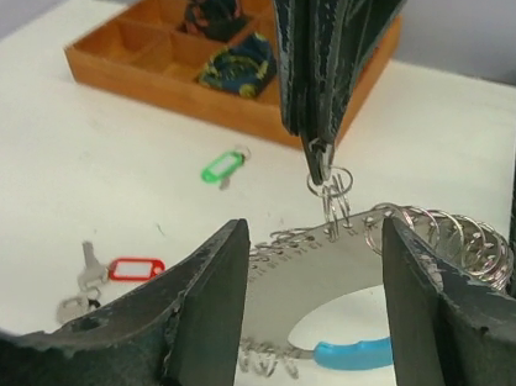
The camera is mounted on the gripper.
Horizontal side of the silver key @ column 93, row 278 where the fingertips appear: right
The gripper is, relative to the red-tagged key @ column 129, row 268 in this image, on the right.
